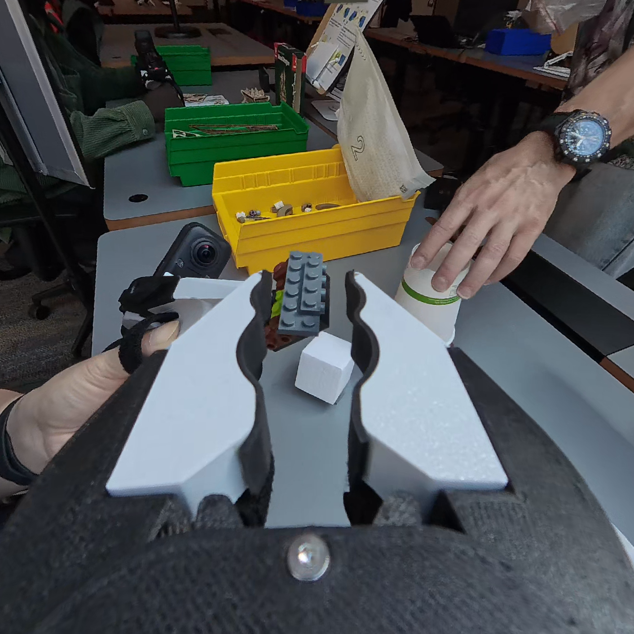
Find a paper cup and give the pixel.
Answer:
(427, 298)

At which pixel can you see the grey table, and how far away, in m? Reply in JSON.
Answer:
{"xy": [513, 363], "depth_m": 0.450}

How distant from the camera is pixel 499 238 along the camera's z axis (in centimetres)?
32.3

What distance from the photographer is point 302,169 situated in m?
0.669

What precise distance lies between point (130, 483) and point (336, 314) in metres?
0.445

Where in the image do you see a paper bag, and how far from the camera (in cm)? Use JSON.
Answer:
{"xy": [373, 135], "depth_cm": 54.7}

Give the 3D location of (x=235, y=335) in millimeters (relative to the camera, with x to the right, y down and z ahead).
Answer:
(-22, 5, 99)

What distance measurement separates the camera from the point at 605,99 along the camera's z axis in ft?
1.185

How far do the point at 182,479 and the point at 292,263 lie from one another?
11.6 cm

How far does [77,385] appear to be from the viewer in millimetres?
215

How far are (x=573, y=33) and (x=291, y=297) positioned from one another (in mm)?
2299

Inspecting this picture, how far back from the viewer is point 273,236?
1.668ft

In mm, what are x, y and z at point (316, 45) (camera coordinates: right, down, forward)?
(-3, -851, 1099)

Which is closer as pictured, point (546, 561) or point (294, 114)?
point (546, 561)

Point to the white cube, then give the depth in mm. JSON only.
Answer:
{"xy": [324, 366], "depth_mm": 372}

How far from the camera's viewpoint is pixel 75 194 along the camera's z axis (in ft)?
3.235

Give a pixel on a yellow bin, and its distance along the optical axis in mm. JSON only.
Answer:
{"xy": [303, 233], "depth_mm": 524}

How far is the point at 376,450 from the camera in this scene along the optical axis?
71mm

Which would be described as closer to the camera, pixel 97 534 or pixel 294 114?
pixel 97 534

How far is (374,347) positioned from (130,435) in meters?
0.059

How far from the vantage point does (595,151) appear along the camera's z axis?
332mm

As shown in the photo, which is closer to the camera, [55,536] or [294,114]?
[55,536]
